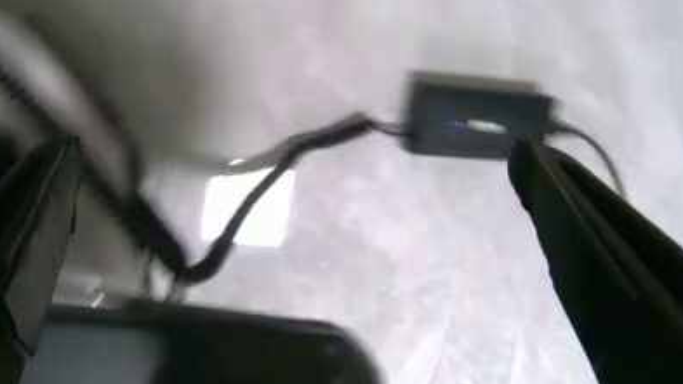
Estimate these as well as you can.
> Tell me the distance from the viewpoint to pixel x=82, y=26. Answer in a sentence.
The camera is 66.4 cm from pixel x=82, y=26.
> Which is more close to camera, pixel x=678, y=86 or pixel x=202, y=155? Answer in a sentence.
That would be pixel x=202, y=155.
> Give me the range from the camera to pixel x=461, y=80. Answer in a sentence.
It's roughly 82.1 cm from the lens.
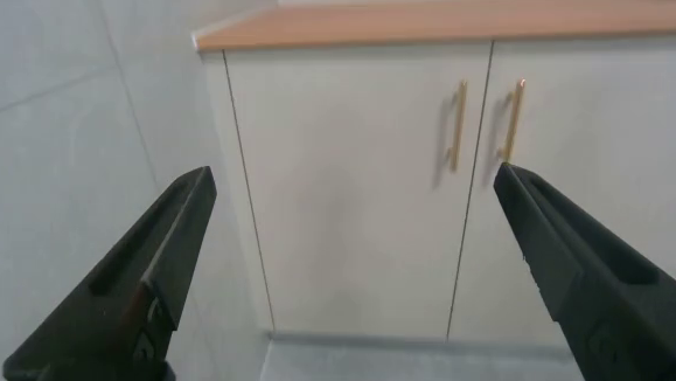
> Tell me the distance from the viewpoint to pixel x=375, y=200. Answer in a sentence.
The camera is 69.6 cm from pixel x=375, y=200.
> Which is more close to camera, pixel x=347, y=33 or pixel x=115, y=165? Answer in a sentence.
That would be pixel x=115, y=165.
> Give me the range from the camera to pixel x=234, y=159. Answer in a sentence.
It's roughly 67.4 cm from the lens.
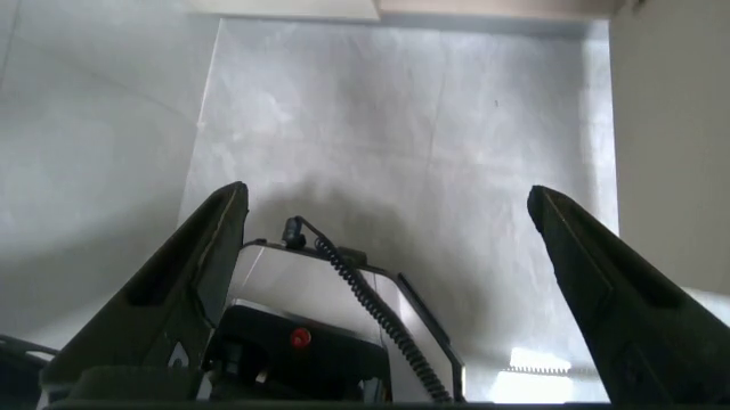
> Tell me the distance from the viewpoint to pixel x=496, y=272. Answer in a sentence.
The camera is 71.6 cm from pixel x=496, y=272.
> Which is more close to camera, pixel x=113, y=175 or pixel x=435, y=329? Answer in a sentence.
That would be pixel x=435, y=329.
> Give me the range from the camera to pixel x=627, y=27. Answer in a sentence.
It's roughly 55.3 cm from the lens.
